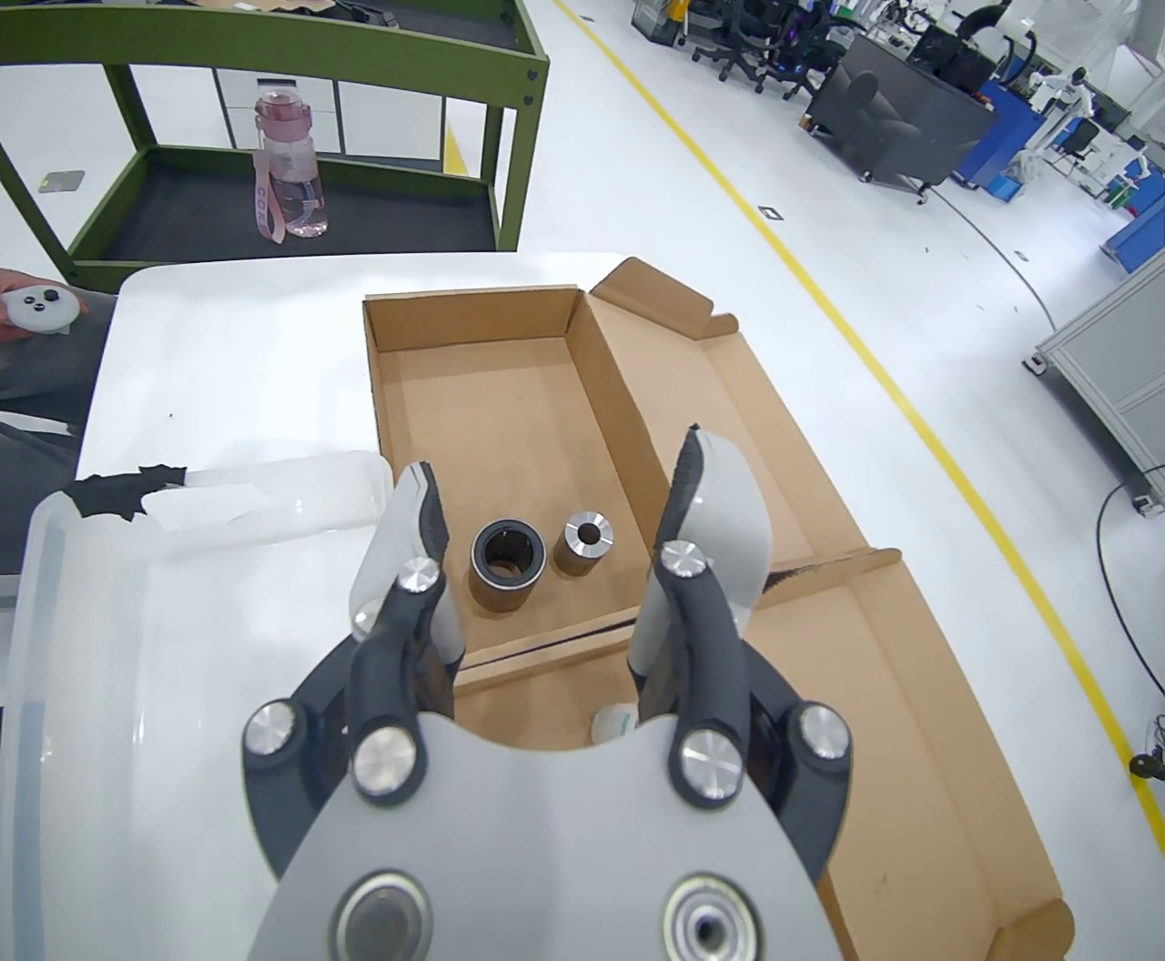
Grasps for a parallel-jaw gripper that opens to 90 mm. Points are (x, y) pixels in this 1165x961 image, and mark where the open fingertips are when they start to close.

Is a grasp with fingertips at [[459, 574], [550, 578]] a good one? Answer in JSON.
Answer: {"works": true}

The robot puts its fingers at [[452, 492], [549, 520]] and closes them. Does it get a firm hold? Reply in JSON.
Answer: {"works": false, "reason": "misses"}

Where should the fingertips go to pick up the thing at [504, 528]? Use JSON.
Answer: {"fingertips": [[457, 552], [552, 578]]}

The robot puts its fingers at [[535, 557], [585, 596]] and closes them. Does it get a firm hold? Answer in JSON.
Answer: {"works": false, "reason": "slips"}

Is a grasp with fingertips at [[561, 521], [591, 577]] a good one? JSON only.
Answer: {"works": true}

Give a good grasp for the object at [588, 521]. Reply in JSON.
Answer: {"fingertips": [[552, 525], [609, 568]]}

